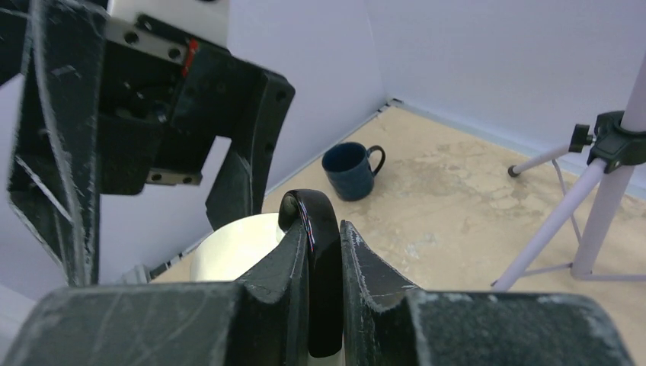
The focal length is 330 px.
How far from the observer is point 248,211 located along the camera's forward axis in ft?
0.612

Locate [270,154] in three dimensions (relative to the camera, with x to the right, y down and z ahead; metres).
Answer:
(-0.036, -0.020, 0.201)

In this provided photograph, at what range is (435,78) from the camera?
0.718 metres

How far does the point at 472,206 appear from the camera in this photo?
0.563 m

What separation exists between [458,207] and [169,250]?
0.624m

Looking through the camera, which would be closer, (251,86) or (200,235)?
(251,86)

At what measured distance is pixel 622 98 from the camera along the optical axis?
450 millimetres

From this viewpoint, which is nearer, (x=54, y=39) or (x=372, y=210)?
(x=54, y=39)

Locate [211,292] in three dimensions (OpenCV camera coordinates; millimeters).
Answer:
(-12, 11, 34)

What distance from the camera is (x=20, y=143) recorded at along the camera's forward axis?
0.144 meters

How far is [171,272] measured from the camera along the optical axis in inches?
27.09

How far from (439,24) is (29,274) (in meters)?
0.904

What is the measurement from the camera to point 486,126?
2.217 ft

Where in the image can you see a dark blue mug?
(352, 169)

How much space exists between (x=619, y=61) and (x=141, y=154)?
562 mm

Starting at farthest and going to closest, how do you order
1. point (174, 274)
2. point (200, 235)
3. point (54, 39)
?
1. point (200, 235)
2. point (174, 274)
3. point (54, 39)

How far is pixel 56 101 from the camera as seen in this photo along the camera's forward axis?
126 millimetres

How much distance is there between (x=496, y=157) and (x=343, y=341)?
60.6 cm
